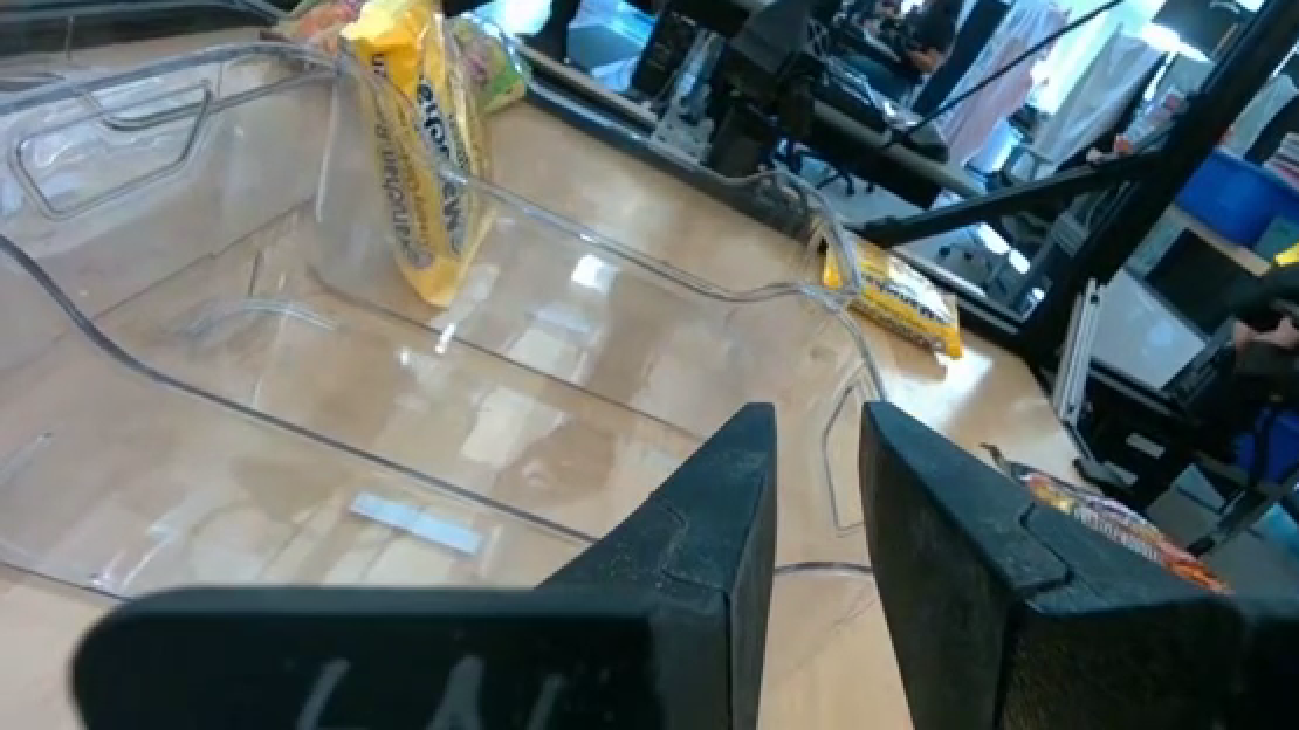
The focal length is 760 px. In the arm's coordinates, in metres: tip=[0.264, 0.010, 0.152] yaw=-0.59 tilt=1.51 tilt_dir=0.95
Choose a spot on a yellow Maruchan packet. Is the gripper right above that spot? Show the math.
Yellow Maruchan packet: at (399, 31)
Going straight down, the gripper lands: below the image
Gap right in the image ≈ -0.161 m
Gap up in the image ≈ 0.241 m
Image right, in the arm's axes = (cos(yaw), sin(yaw)) = (cos(-0.59), sin(-0.59)) = (0.831, -0.556)
Image up, in the arm's axes = (-sin(yaw), cos(yaw)) = (0.556, 0.831)
Move = gap right * image right + gap up * image up = -0.161 * (0.831, -0.556) + 0.241 * (0.556, 0.831) = (0.000, 0.290) m
Goal = tip + move = (0.264, 0.010) + (0.000, 0.290) = (0.264, 0.300) m
Distance to move = sqrt(0.000^2 + 0.290^2) = 0.290 m
Lined up (within 0.02 m)? 0.290 >= 0.02, so no
